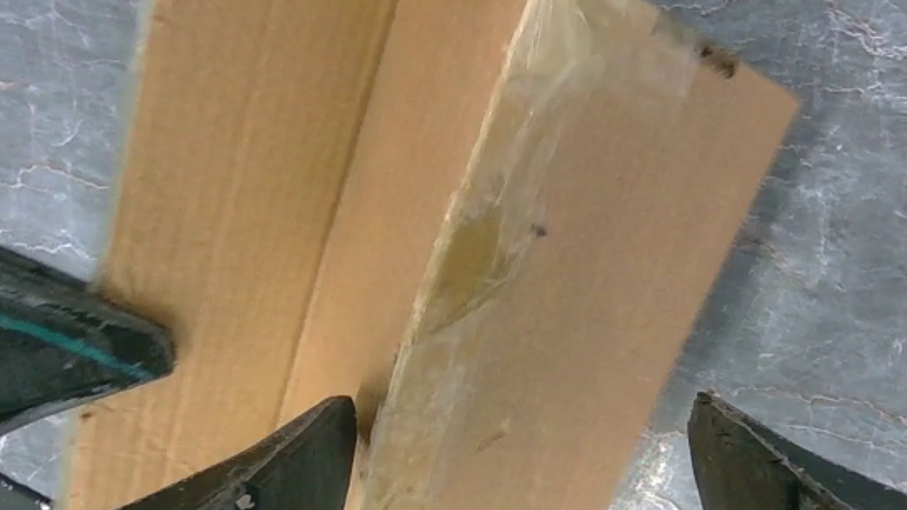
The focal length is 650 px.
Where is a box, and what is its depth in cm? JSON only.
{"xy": [442, 182], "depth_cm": 13.4}
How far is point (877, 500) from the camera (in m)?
0.09
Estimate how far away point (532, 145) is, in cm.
13.0
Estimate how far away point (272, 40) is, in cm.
13.8
